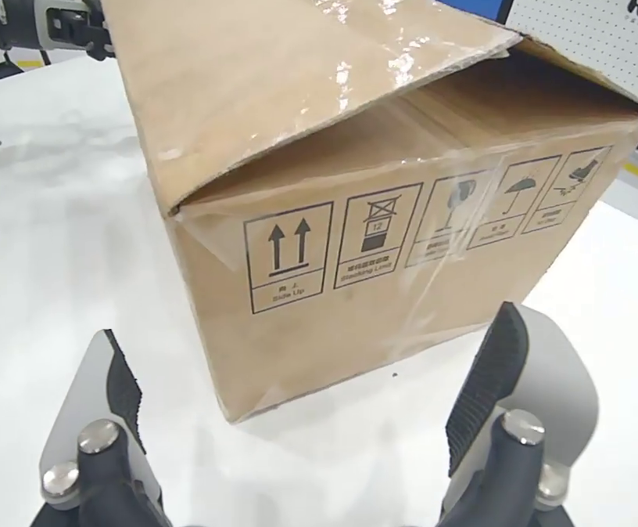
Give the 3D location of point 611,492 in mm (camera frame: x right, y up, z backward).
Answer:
(181, -142, -216)

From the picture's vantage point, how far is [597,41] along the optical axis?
1848 millimetres

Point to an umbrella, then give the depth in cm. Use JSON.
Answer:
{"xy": [515, 189], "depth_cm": 18.1}

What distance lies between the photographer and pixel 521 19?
6.611ft

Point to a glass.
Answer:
(459, 198)

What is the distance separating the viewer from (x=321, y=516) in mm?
200

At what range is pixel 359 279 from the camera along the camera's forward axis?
18.2 centimetres

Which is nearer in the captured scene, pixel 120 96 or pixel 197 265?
pixel 197 265

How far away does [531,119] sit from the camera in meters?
0.166

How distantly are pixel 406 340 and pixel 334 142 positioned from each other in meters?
0.154

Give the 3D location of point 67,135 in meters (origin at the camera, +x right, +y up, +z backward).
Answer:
(-0.304, 0.150, -0.455)

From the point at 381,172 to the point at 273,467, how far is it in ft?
0.589

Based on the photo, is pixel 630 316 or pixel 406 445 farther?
pixel 630 316

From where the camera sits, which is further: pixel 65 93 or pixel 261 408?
pixel 65 93

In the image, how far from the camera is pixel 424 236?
17.8cm

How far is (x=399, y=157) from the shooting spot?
0.144 meters

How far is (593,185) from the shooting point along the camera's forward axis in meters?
0.201

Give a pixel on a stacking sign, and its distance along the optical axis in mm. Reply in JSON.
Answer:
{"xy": [378, 221], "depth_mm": 158}

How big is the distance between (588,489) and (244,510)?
0.209 metres

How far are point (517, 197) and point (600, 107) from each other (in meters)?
0.056
